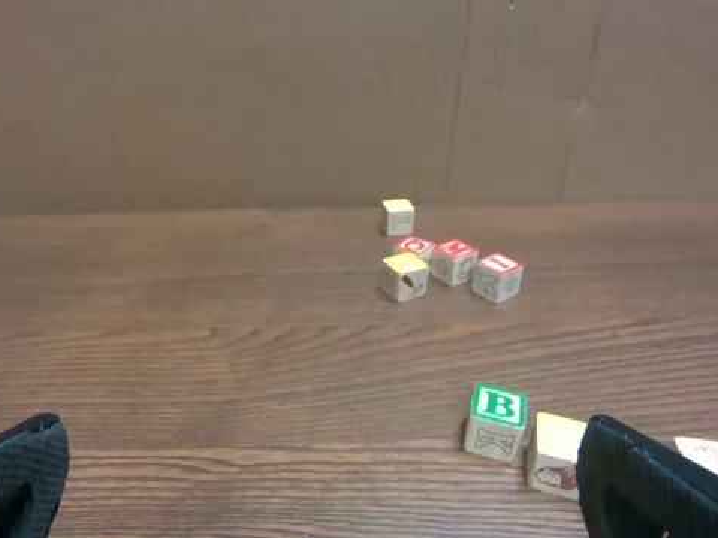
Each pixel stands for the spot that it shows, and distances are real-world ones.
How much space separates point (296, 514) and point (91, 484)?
11.9 cm

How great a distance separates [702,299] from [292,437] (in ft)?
1.23

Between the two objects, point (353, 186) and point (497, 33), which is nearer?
point (497, 33)

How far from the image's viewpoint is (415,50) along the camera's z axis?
536 mm

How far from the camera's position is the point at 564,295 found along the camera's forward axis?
0.45 meters

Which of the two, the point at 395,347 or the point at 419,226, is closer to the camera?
the point at 395,347

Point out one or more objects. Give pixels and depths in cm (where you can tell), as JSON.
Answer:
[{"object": "lone yellow-topped cube", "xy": [400, 217], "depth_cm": 52.8}, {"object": "cream neighbour", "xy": [558, 452]}, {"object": "cardboard wall", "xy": [283, 90], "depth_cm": 55.0}]

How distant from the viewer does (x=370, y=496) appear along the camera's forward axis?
266 mm

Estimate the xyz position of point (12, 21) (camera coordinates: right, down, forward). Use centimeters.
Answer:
(-38.0, -27.2, 49.7)

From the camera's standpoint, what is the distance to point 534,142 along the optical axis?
598mm

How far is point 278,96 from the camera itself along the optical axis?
0.55 m

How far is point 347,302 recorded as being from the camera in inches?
16.87

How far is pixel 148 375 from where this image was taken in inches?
13.37

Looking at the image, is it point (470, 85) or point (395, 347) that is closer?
point (395, 347)

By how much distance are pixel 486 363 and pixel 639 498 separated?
0.29 m

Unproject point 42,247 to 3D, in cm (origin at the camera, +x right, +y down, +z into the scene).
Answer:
(-35.0, -2.4, 50.6)

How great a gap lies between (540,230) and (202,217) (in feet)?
1.29

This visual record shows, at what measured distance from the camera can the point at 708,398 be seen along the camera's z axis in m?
0.34
